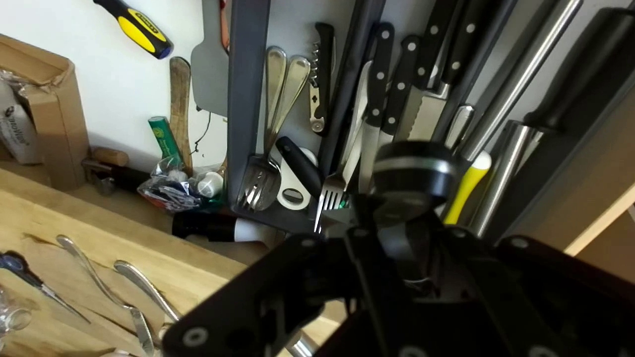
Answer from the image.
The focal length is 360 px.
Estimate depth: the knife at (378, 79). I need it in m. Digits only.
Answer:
0.368
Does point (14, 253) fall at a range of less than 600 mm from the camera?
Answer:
Yes.
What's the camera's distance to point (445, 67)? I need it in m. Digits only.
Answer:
0.343
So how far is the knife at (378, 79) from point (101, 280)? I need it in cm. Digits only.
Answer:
37.2
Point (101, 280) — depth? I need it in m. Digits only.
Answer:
0.407
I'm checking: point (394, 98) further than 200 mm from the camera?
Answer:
Yes.
